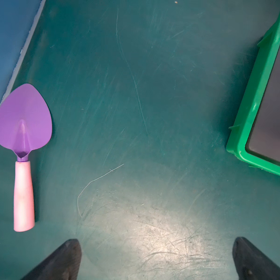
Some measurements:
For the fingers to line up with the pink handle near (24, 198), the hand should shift 7.7 inches to the left.
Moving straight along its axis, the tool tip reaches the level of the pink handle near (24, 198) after 4.3 inches.
